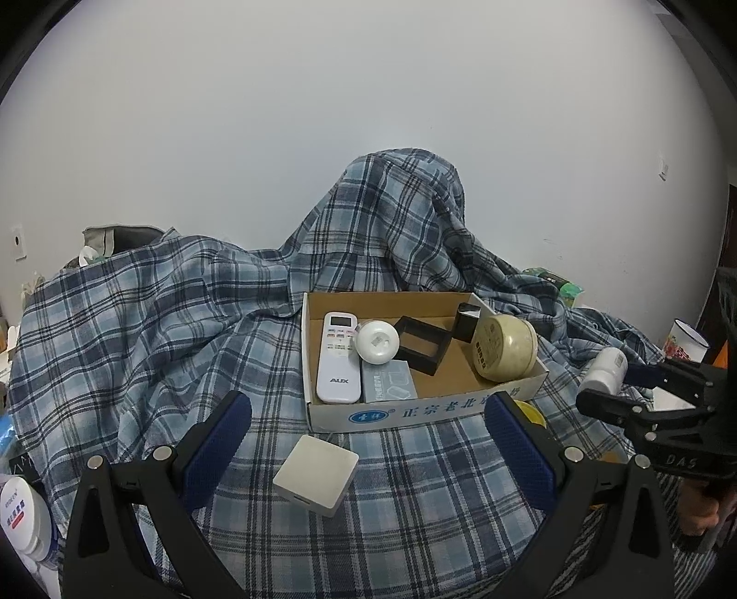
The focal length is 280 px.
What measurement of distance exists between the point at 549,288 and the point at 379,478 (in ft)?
1.188

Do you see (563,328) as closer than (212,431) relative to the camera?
No

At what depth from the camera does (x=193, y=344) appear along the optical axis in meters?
0.253

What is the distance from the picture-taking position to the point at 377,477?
0.186m

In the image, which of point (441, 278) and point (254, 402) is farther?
point (441, 278)

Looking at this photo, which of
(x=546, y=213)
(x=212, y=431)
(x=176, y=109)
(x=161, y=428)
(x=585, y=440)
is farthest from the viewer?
(x=546, y=213)

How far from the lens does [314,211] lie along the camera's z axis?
36.3cm

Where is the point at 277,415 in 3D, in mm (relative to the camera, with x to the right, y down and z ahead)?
(-78, 91, 227)

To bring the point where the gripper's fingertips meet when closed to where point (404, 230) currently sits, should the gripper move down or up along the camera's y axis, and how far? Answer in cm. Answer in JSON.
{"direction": "up", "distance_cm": 13.3}

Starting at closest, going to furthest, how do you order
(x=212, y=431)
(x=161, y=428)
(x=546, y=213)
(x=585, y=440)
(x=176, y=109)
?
(x=212, y=431) < (x=161, y=428) < (x=585, y=440) < (x=176, y=109) < (x=546, y=213)

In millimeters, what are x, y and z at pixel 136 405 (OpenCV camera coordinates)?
(-193, 79, 168)

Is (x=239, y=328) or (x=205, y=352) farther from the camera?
(x=239, y=328)

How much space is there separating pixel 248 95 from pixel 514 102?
0.495m

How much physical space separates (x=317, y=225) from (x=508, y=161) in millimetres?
424

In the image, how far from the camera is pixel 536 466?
6.3cm

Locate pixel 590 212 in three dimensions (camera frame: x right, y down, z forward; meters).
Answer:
(0.595, -0.266, 0.551)

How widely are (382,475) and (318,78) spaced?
20.68 inches

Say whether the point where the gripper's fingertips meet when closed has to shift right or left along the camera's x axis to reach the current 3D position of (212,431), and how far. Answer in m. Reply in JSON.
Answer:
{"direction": "left", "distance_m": 0.049}

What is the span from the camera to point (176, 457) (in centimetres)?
6.1

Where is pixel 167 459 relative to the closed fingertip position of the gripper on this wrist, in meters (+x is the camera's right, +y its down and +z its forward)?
(-0.057, 0.007, -0.073)

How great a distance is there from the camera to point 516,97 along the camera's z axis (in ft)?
1.275

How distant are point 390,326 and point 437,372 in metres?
0.091

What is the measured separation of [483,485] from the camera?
0.582 ft

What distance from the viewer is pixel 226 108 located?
0.327 meters

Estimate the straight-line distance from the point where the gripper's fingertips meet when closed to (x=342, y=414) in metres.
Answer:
0.087

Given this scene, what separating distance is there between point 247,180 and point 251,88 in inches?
6.46

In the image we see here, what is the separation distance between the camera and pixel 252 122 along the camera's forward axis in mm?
352
